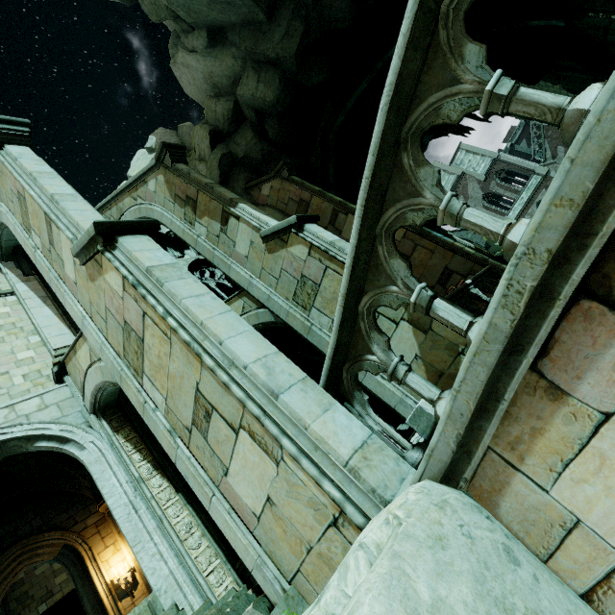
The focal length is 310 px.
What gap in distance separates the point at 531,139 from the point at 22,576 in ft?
202

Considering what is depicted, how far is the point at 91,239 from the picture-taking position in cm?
446

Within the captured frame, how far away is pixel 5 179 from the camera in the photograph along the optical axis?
757 cm

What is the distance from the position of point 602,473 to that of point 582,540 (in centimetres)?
54

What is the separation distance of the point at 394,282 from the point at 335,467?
5.40 ft

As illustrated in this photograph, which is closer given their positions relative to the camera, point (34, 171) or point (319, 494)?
point (319, 494)

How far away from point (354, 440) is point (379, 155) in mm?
2381

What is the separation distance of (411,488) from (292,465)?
1.12m

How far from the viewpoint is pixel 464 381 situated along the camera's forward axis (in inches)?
79.6

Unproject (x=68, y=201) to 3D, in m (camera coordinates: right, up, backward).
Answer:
(-4.56, 2.03, -5.87)

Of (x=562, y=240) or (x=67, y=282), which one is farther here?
(x=67, y=282)

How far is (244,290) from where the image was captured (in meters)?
9.54

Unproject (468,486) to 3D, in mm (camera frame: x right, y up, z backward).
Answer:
(1253, -1396, -2395)

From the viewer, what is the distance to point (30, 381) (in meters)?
8.70

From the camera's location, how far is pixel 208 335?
3.42m

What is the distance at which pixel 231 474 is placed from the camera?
3701 millimetres

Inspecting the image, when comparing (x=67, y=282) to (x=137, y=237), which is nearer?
(x=137, y=237)

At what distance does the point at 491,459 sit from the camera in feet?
7.32

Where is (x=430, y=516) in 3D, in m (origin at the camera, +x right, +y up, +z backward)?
(0.77, -1.31, -1.93)

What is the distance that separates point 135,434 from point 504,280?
28.7ft

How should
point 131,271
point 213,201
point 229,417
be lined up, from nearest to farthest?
point 229,417, point 131,271, point 213,201

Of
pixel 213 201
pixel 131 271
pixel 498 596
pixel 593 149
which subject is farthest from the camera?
pixel 213 201

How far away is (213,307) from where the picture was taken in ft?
12.3
